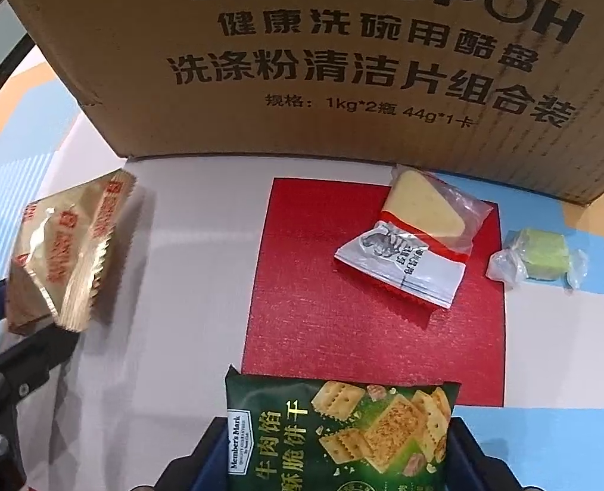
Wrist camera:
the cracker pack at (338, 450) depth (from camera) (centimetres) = 9.1
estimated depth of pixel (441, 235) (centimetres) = 11.1
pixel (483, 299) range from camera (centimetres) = 11.1
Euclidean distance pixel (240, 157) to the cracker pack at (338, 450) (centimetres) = 11.2
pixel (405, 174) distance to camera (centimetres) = 12.4
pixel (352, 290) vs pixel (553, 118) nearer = pixel (553, 118)
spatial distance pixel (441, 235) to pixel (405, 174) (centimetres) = 2.7
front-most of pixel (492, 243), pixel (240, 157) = pixel (492, 243)
